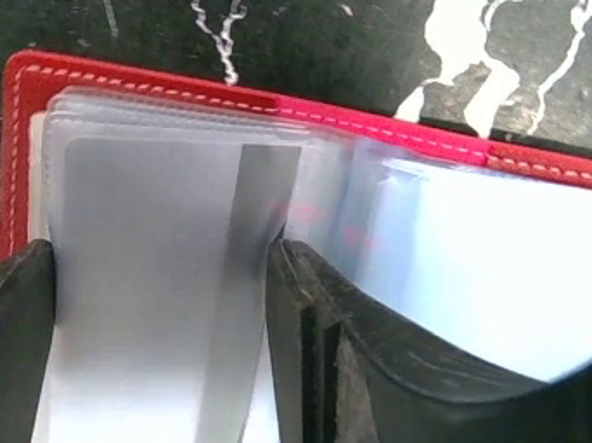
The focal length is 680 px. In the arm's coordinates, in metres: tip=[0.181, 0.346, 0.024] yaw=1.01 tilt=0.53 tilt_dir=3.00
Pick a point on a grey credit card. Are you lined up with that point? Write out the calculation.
Grey credit card: pixel (146, 276)
Going straight down, the gripper lands at: (161, 252)
Gap right in the picture ≈ -0.003 m
Gap up in the picture ≈ -0.006 m
Picture right, in the arm's axes = (cos(yaw), sin(yaw)) = (cos(1.01), sin(1.01)) = (0.532, 0.847)
Picture up, in the arm's axes = (-sin(yaw), cos(yaw)) = (-0.847, 0.532)
Move = gap right · picture right + gap up · picture up = -0.003 · (0.532, 0.847) + (-0.006) · (-0.847, 0.532) = (0.003, -0.006) m
New position = tip + move = (0.181, 0.346) + (0.003, -0.006) = (0.184, 0.340) m
Distance to move = √(0.003² + (-0.006)²) = 0.007 m
Lined up (within 0.02 m)? 0.007 < 0.02, so yes
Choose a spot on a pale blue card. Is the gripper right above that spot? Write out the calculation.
Pale blue card: pixel (542, 276)
Going straight down, the gripper lands at: (161, 252)
Gap right in the picture ≈ 0.080 m
Gap up in the picture ≈ -0.001 m
Picture right, in the arm's axes = (cos(yaw), sin(yaw)) = (cos(1.01), sin(1.01)) = (0.532, 0.847)
Picture up, in the arm's axes = (-sin(yaw), cos(yaw)) = (-0.847, 0.532)
Move = gap right · picture right + gap up · picture up = 0.080 · (0.532, 0.847) + (-0.001) · (-0.847, 0.532) = (0.043, 0.067) m
New position = tip + move = (0.181, 0.346) + (0.043, 0.067) = (0.224, 0.413) m
Distance to move = √(0.043² + 0.067²) = 0.080 m
Lined up (within 0.02 m)? 0.080 ≥ 0.02, so no
